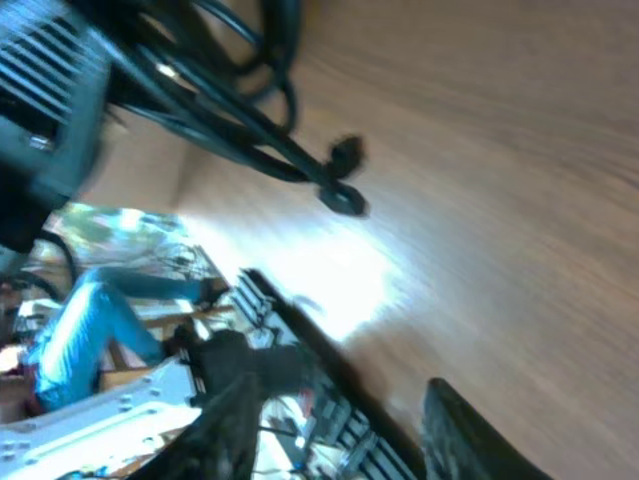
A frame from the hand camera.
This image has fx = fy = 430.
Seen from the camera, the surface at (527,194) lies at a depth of 14.9 in.
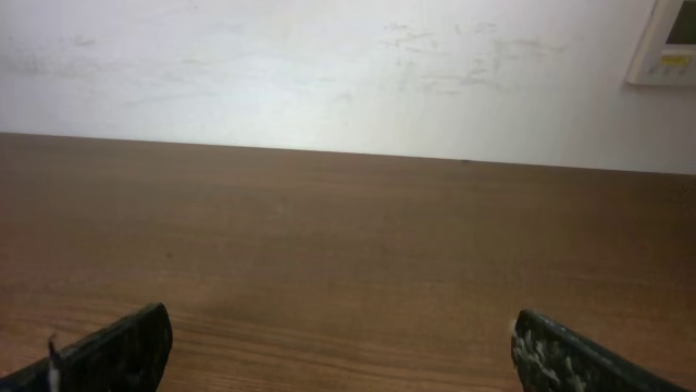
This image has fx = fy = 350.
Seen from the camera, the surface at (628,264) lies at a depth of 15.0 in.
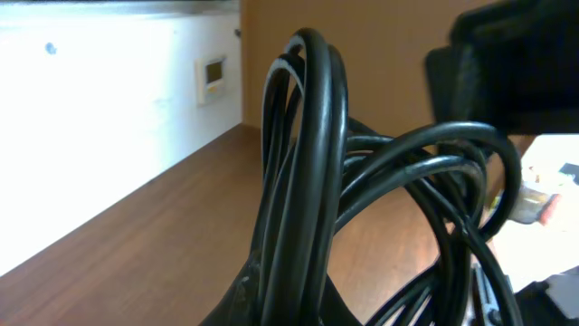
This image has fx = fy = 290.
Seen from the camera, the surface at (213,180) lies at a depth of 30.1 in.
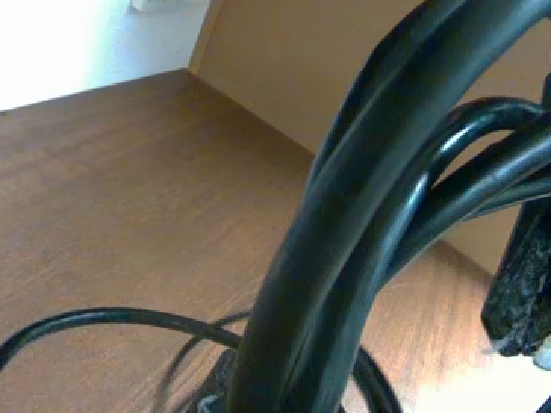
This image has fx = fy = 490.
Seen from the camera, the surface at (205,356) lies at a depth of 19.5 in.
